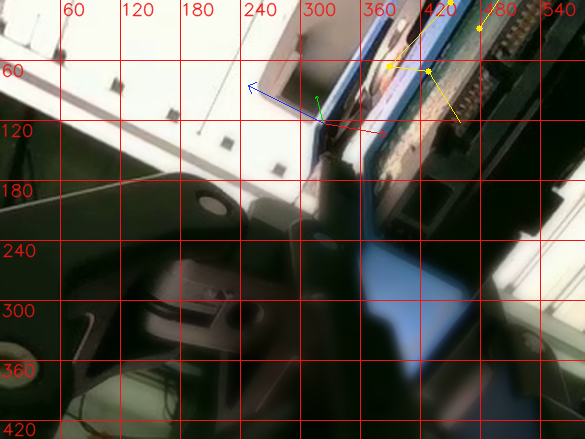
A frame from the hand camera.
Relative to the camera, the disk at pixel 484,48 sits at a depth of 12 centimeters.
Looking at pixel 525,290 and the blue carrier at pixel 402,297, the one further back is pixel 525,290.
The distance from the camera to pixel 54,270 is 9 centimeters.
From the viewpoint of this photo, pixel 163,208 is 11 centimeters away.
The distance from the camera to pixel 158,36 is 45 centimeters.
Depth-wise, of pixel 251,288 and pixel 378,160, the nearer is pixel 251,288.
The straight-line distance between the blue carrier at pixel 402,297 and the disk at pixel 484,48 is 5 centimeters.
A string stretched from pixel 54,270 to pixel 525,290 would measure 47 centimeters.
